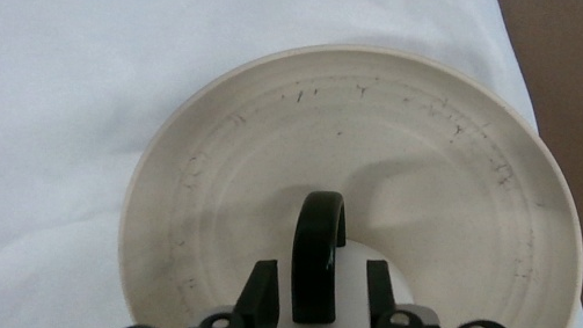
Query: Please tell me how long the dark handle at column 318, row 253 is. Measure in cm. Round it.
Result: About 5 cm.
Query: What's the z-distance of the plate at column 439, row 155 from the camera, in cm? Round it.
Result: I'd estimate 23 cm.
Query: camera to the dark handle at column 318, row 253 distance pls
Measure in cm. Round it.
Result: Its depth is about 17 cm.
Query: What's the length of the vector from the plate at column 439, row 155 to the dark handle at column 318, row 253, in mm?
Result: They're about 88 mm apart.
